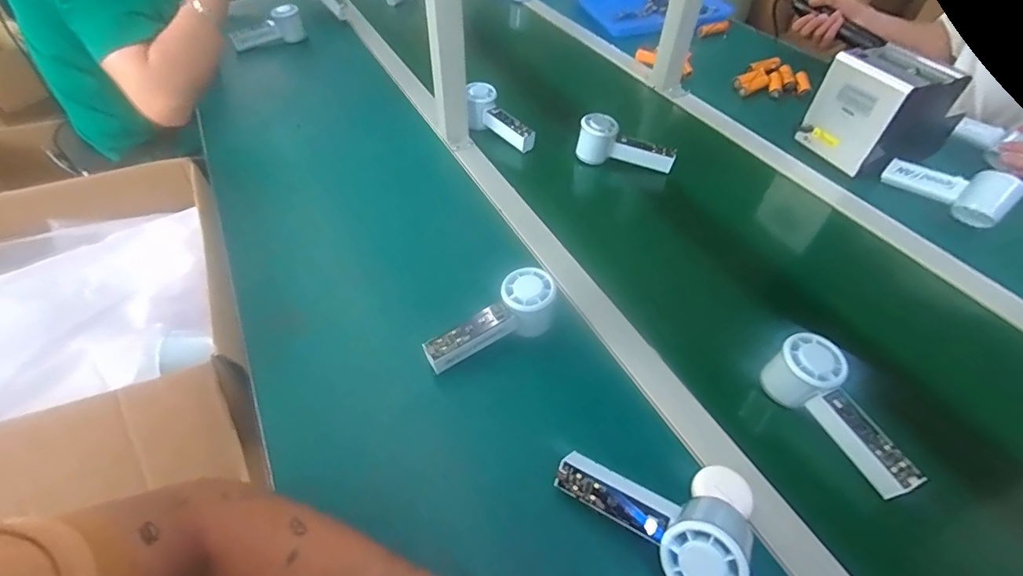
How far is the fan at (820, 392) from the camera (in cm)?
45.1
